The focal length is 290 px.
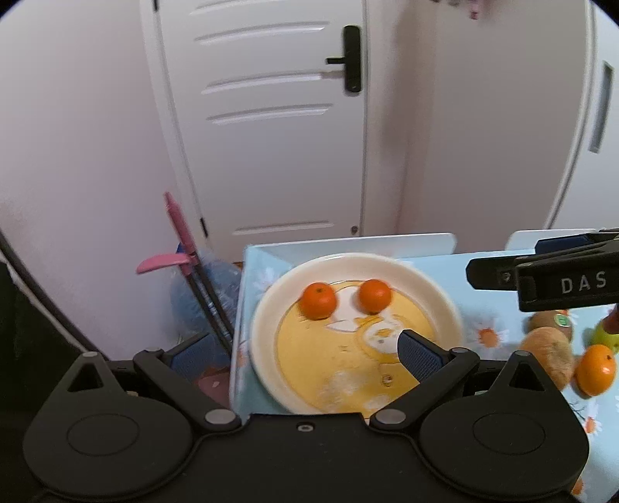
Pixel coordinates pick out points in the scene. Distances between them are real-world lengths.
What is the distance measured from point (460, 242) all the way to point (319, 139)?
0.673 meters

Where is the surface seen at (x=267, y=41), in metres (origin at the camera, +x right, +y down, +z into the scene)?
(-0.142, -0.815, 0.799)

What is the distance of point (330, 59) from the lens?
83.0cm

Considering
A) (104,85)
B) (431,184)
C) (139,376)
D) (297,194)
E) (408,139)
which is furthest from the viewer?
(297,194)

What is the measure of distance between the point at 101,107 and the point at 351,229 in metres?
1.196

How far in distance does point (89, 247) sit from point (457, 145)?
1.068 m

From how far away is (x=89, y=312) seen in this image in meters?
0.561

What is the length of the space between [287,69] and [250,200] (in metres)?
0.602

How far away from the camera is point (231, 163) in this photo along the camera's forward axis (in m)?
1.128

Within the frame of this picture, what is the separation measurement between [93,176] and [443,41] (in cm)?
109.4

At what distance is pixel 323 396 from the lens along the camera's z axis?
0.236 meters

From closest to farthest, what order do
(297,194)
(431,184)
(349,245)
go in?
(349,245), (431,184), (297,194)

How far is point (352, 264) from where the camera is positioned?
12.86 inches

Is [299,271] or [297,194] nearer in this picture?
[299,271]

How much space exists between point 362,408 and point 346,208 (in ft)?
3.871

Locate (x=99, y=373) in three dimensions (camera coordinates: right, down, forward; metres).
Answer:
(-0.065, 0.033, 0.069)

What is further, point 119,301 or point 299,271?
point 119,301

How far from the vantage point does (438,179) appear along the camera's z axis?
910mm

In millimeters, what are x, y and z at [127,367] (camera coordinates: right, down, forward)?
(-63, 35, 84)

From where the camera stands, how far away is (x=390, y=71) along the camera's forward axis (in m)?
0.886

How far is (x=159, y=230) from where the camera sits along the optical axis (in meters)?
1.004

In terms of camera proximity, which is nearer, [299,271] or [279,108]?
[299,271]

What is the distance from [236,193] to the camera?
122.9 centimetres
